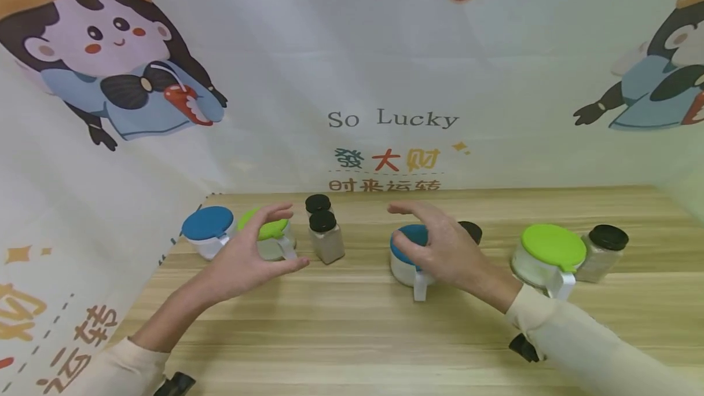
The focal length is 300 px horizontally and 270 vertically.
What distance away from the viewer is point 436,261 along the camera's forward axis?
0.335 meters

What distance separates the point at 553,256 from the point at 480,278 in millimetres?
167

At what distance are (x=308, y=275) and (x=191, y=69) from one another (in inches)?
16.12

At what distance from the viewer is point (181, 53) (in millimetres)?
452

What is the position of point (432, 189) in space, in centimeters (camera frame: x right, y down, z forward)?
(18.1, -2.2, 66.5)

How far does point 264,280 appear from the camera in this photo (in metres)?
0.351

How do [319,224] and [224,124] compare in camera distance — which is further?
[224,124]

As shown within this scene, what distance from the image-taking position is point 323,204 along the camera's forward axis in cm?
51.9

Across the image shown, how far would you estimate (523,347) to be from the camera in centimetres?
32.7

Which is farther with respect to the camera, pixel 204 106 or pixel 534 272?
pixel 204 106

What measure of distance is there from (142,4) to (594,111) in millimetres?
674

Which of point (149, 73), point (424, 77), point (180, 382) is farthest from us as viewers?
point (149, 73)

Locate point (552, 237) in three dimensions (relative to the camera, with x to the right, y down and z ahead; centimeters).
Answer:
(27.9, 6.1, 40.8)

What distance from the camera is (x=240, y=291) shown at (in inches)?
13.46

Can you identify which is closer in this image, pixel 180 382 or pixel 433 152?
pixel 180 382

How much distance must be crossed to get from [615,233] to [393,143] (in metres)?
0.361

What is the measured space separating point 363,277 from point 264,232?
0.182 meters

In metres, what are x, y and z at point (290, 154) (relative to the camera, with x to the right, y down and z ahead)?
(-0.122, -0.097, 0.599)

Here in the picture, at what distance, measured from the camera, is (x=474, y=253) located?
1.098 feet

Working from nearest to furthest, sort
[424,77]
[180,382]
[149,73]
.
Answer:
1. [180,382]
2. [424,77]
3. [149,73]

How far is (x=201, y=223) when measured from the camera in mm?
527

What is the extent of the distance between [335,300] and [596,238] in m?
0.393

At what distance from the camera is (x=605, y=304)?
41.8 centimetres
